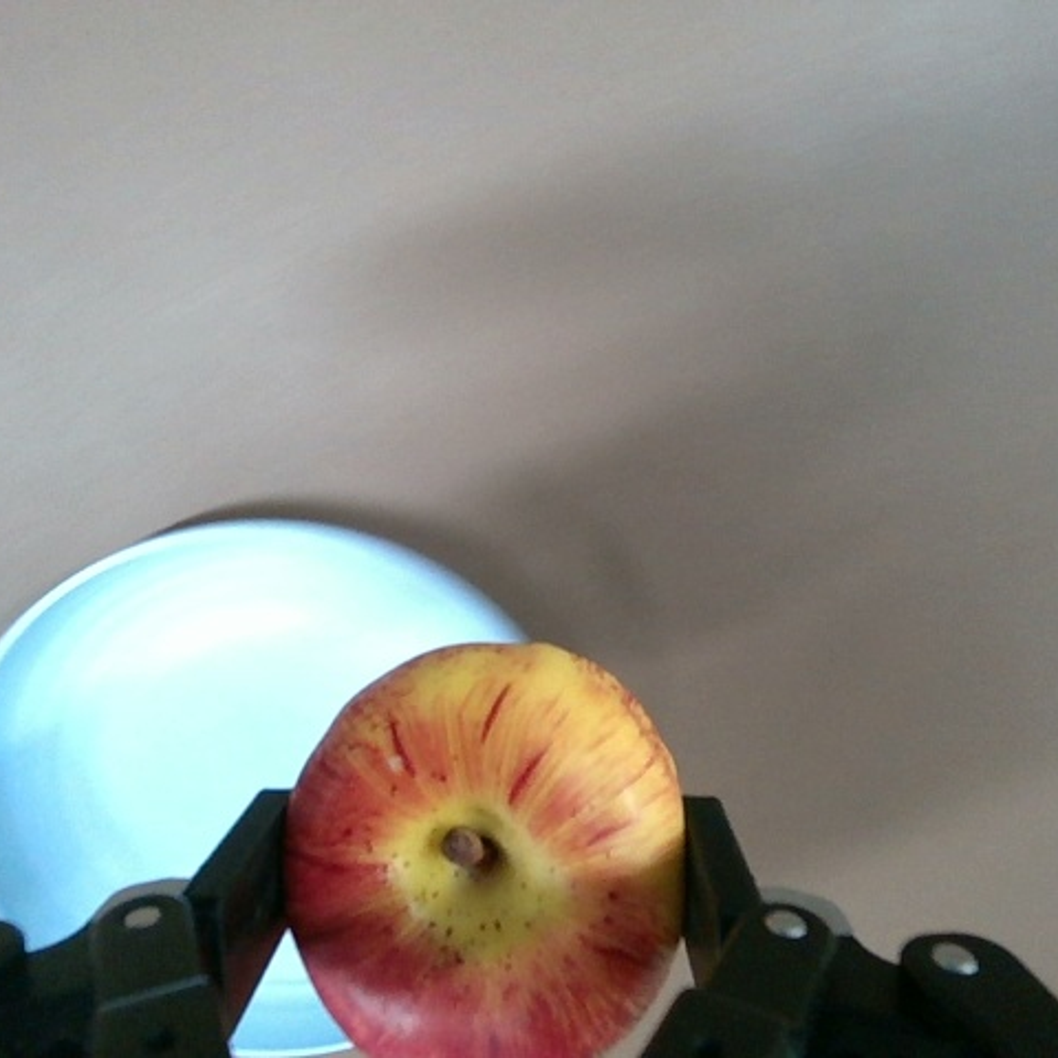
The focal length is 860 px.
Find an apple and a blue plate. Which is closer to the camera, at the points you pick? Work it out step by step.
Apple: at (483, 816), depth ≈ 13.0 cm
Blue plate: at (175, 682), depth ≈ 28.0 cm
Depths: 13.0 < 28.0
Answer: apple
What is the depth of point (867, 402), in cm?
28.3
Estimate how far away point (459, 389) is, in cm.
26.8
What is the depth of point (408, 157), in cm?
24.9
